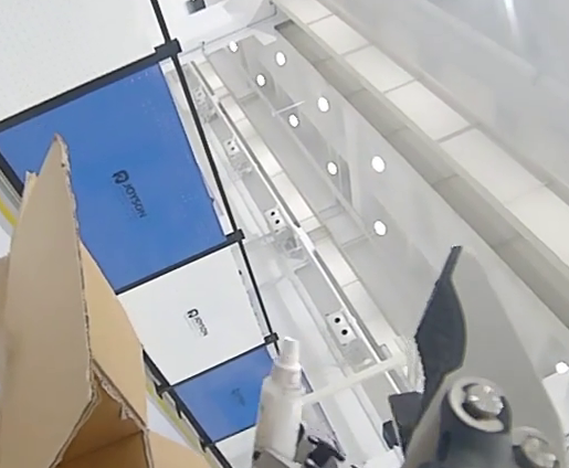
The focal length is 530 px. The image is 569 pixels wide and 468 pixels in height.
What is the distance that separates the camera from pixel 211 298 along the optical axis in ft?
12.99

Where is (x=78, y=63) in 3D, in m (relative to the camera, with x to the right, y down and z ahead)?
(-0.960, -0.813, 2.361)

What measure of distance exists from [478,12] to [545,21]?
114.7 cm

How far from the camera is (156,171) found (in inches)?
117.26

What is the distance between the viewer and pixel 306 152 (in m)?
11.81

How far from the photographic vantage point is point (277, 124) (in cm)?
1197.6

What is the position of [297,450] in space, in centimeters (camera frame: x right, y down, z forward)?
(1.3, 20.8, 51.6)

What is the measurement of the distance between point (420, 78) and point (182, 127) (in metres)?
8.67

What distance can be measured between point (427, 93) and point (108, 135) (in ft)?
28.62

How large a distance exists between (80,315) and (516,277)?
31.099 feet

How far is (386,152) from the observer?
35.132 ft

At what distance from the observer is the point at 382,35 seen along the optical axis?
430.94 inches

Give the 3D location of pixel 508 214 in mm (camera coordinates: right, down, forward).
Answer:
(3410, -301, 8791)

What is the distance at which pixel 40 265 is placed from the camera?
30.4cm

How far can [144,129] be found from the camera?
2.76 meters

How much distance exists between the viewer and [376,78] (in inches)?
417.78
